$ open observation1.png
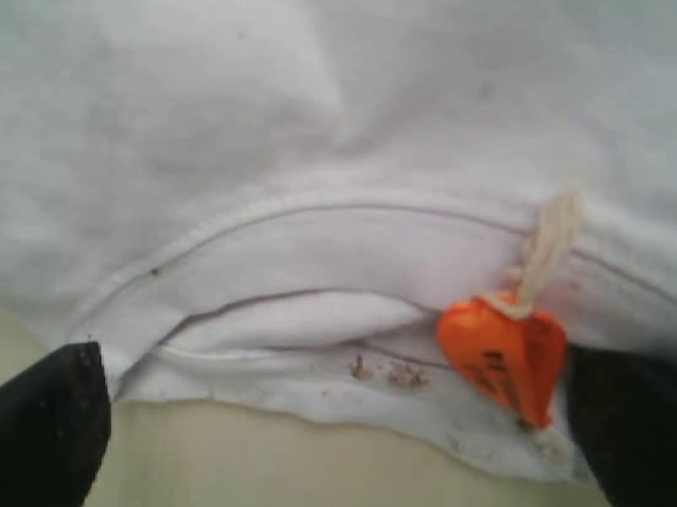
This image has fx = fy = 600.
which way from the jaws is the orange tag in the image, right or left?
Right
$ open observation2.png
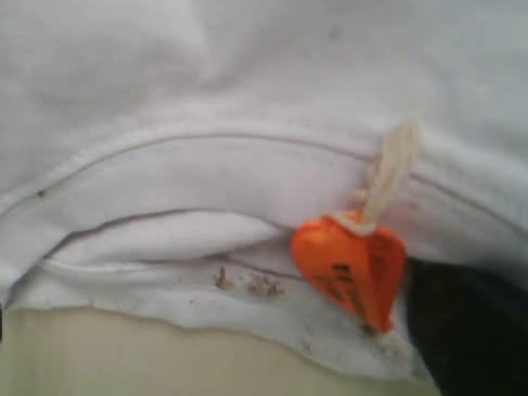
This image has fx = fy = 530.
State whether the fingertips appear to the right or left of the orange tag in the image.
Left
